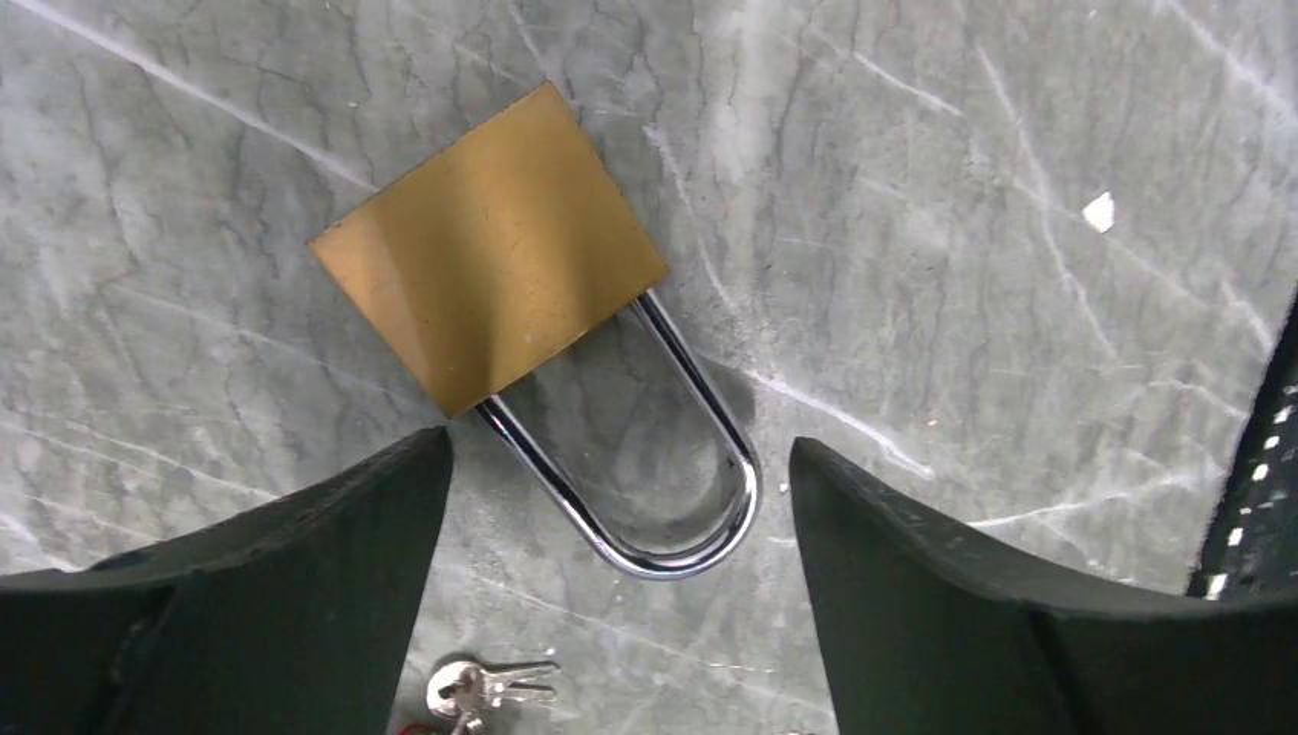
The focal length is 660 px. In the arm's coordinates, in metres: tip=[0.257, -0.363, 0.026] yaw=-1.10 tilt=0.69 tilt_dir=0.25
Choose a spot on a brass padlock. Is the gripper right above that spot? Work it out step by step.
Brass padlock: at (493, 253)
Spot straight below the gripper: (613, 431)
Gap right in the image ≈ -0.026 m
Gap up in the image ≈ 0.044 m
Image right, in the arm's axes = (cos(yaw), sin(yaw)) = (cos(-1.10), sin(-1.10)) = (0.454, -0.891)
Image up, in the arm's axes = (-sin(yaw), cos(yaw)) = (0.891, 0.454)
Move = gap right · image right + gap up · image up = -0.026 · (0.454, -0.891) + 0.044 · (0.891, 0.454) = (0.027, 0.043) m
Goal = tip + move = (0.257, -0.363) + (0.027, 0.043) = (0.284, -0.320) m
Length of the move = √(0.027² + 0.043²) = 0.051 m
Lined up (within 0.02 m)? 0.051 ≥ 0.02, so no
